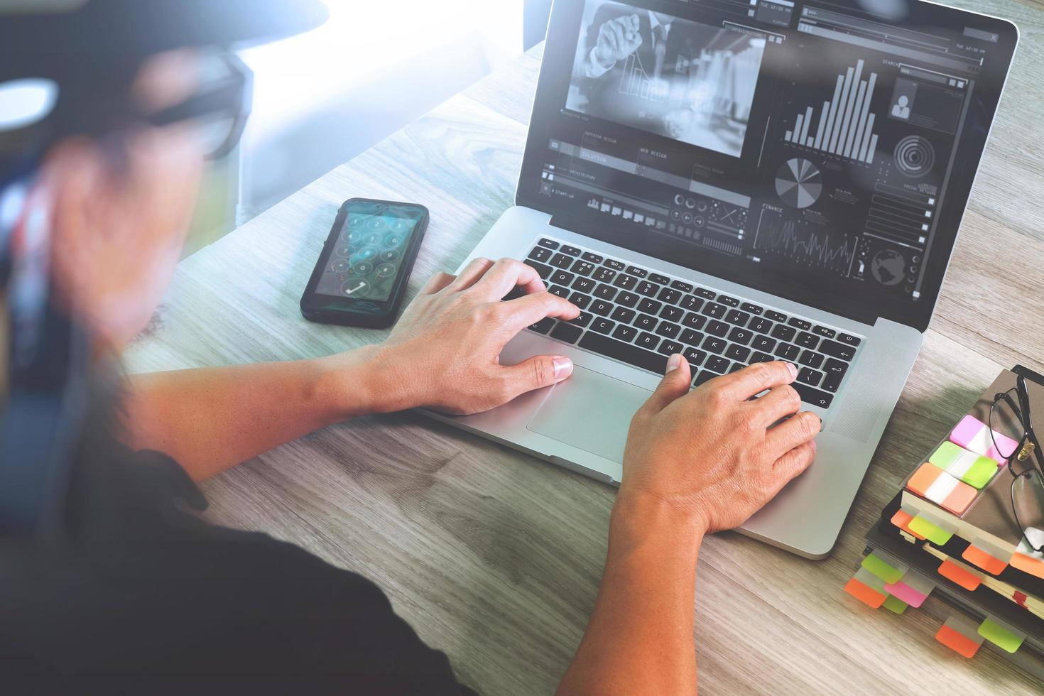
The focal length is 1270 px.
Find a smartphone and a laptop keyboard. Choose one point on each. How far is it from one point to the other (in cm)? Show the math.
Smartphone: pixel (366, 263), depth: about 98.8 cm
Laptop keyboard: pixel (684, 322), depth: about 94.1 cm
Offset in the image plane: about 24.7 cm
Depth offset = 98.8 - 94.1 = 4.7 cm
Total distance = sqrt(offset in the image plane^2 + depth offset^2) = sqrt(24.7^2 + 4.7^2) = 25.1 cm
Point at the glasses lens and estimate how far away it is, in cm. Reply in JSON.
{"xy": [1006, 425], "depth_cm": 80.0}
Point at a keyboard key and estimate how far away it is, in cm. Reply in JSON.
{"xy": [624, 353], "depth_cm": 92.7}
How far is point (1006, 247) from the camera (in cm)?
102.2
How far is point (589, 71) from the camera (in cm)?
98.1
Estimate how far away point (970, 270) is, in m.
1.00
